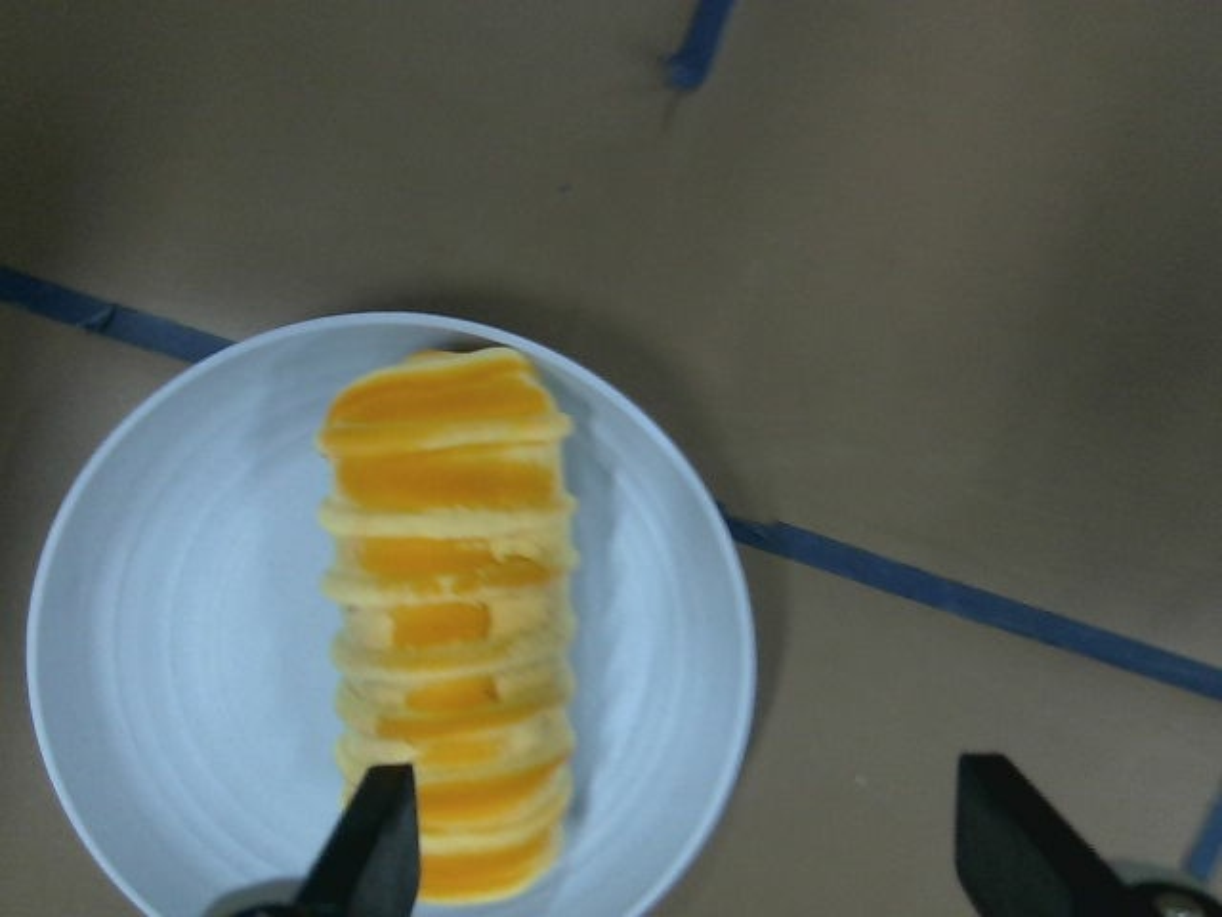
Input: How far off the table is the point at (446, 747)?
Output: Roughly 51 millimeters
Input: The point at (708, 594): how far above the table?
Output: Roughly 17 millimeters
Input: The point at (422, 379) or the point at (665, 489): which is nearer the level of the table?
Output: The point at (665, 489)
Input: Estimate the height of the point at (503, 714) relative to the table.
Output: Roughly 46 millimeters
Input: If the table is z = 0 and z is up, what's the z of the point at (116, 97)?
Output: Roughly 0 millimeters
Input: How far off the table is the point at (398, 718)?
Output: Roughly 50 millimeters
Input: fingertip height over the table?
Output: Roughly 112 millimeters
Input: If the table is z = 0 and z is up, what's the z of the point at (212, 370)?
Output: Roughly 25 millimeters
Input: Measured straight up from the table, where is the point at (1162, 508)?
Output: Roughly 0 millimeters
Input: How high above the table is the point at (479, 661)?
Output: Roughly 49 millimeters
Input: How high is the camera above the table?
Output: Roughly 263 millimeters
